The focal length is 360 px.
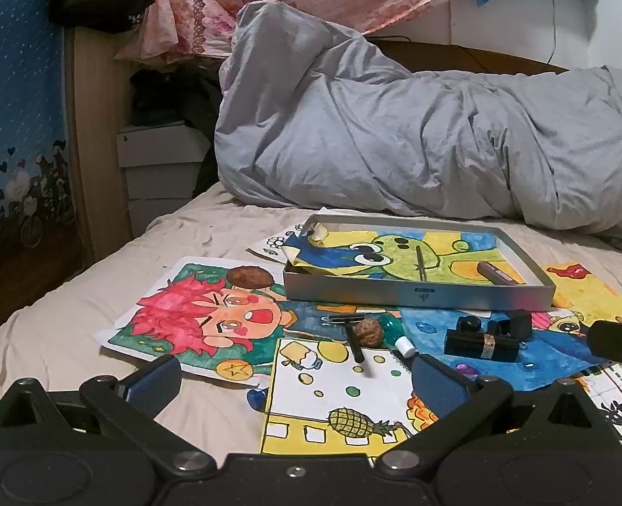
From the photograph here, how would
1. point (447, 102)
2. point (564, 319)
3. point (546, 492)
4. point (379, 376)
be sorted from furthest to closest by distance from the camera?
1. point (447, 102)
2. point (564, 319)
3. point (379, 376)
4. point (546, 492)

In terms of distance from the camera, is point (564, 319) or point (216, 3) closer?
point (564, 319)

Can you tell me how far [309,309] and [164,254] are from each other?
0.281 m

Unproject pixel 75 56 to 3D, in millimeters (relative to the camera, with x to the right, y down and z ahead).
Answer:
(-760, -662, 857)

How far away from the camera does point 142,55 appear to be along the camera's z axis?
1.018m

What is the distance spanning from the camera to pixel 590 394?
24.4 cm

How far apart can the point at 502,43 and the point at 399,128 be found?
3.182ft

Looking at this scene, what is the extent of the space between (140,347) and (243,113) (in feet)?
2.281

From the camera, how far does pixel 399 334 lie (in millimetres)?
343

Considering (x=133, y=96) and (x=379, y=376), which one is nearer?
(x=379, y=376)

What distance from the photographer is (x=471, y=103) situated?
795 millimetres

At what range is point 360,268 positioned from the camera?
516 millimetres

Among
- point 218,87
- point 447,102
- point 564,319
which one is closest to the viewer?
point 564,319

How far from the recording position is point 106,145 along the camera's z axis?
1.095m

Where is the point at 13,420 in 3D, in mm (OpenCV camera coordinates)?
(-76, 42, 60)

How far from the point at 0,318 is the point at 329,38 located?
122.8 centimetres

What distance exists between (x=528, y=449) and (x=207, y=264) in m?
0.501

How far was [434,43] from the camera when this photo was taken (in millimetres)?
1262

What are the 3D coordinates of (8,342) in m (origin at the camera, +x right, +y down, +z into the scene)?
(-0.346, 0.097, 0.291)

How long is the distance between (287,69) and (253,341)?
2.586ft

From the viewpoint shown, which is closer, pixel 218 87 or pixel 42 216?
pixel 42 216

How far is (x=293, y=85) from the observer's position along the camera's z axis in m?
0.902

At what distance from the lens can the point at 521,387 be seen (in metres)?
0.273
